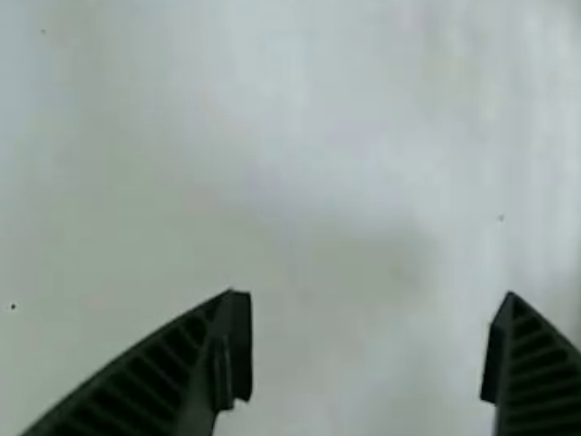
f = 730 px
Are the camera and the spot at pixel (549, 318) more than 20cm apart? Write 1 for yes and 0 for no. 0
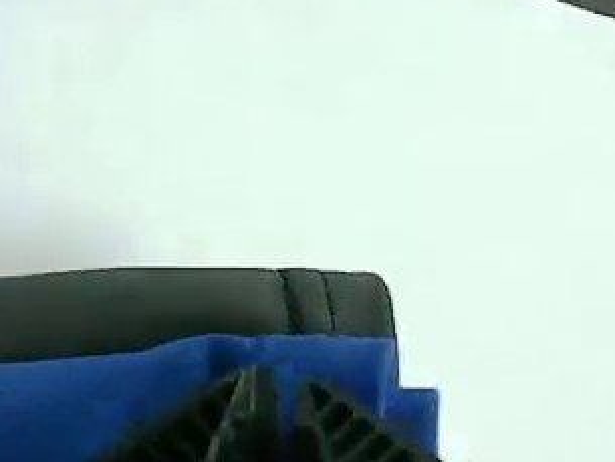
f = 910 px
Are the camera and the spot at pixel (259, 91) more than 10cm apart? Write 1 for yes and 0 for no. 1
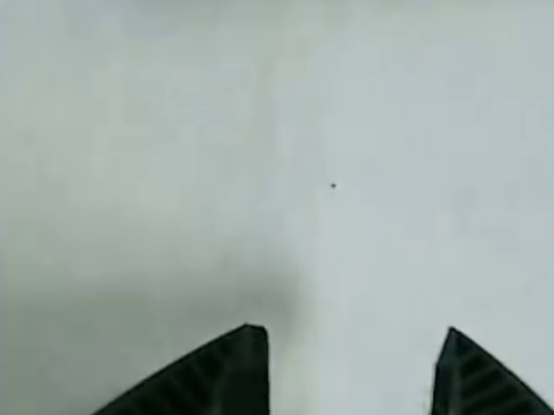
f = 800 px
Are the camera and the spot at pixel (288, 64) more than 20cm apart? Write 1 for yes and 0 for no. 0
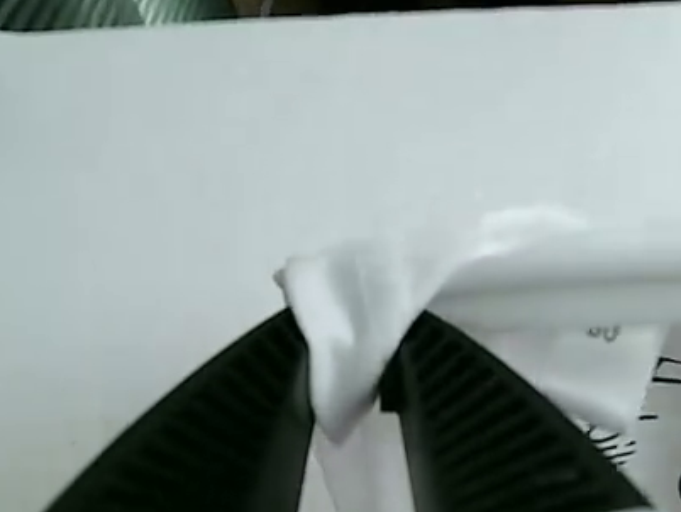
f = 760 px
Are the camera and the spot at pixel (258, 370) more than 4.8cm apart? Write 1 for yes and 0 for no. 1
